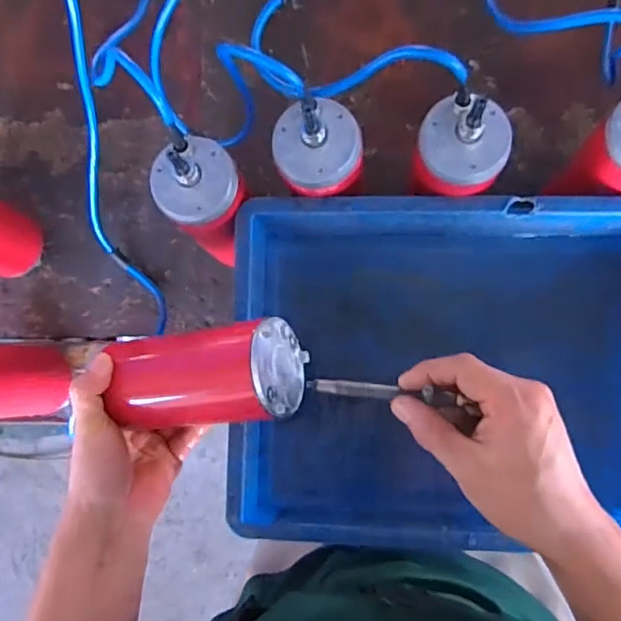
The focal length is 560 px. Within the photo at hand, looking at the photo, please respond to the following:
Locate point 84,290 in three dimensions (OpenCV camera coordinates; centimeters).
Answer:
(-26.7, -2.1, 67.8)

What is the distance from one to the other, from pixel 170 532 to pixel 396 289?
1118 mm

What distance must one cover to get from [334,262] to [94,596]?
37.3 centimetres

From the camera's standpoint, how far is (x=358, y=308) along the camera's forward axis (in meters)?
0.603

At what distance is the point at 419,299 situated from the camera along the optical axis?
0.600 metres

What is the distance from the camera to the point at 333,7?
68.5cm

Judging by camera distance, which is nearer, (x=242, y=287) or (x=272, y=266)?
(x=242, y=287)

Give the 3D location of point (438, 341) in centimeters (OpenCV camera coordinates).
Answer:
(14.0, 3.6, 60.0)

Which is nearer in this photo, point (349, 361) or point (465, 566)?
point (465, 566)

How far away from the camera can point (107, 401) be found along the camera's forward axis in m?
0.448

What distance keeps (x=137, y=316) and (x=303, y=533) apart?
13.44 inches

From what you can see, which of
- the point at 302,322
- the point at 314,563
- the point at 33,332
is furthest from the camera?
the point at 33,332

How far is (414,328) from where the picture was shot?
0.605 meters

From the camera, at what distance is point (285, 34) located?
2.212 ft

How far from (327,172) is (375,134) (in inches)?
8.04

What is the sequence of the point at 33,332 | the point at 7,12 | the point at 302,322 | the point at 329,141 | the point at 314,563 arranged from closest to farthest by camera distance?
the point at 329,141 → the point at 314,563 → the point at 302,322 → the point at 33,332 → the point at 7,12

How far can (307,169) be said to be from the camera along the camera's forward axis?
0.479m

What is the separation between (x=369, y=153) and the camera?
644 mm

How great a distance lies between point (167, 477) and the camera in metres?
0.477

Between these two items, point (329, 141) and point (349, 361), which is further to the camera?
point (349, 361)

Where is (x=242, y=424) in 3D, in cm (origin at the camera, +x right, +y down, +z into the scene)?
(-5.8, 10.1, 48.1)

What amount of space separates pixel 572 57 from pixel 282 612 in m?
0.627

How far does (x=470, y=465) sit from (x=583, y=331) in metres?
0.270
